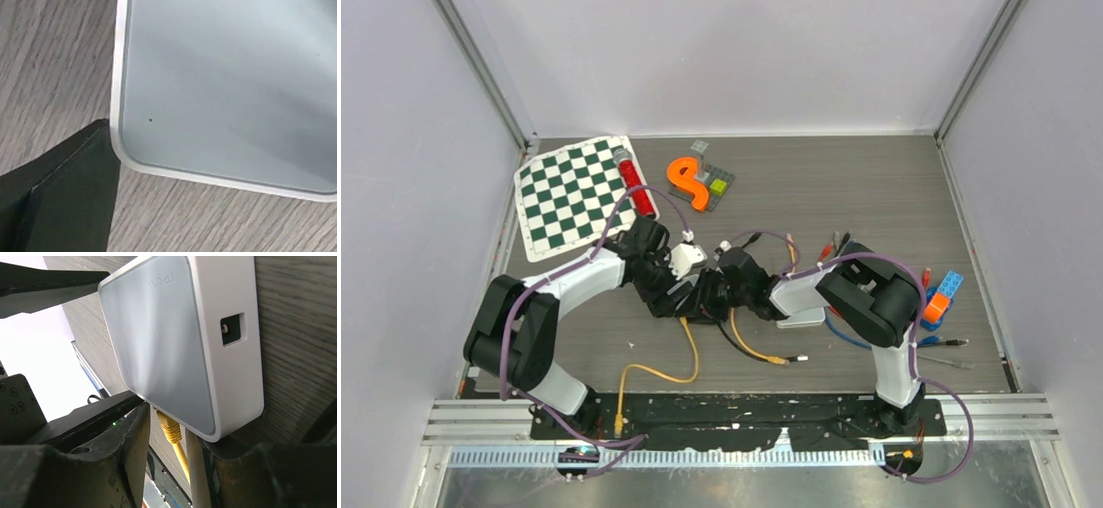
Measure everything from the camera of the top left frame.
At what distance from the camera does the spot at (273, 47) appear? Around 12.0 centimeters.
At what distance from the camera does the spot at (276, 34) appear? Around 11.8 centimeters.
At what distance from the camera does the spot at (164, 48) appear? Around 12.6 centimeters.
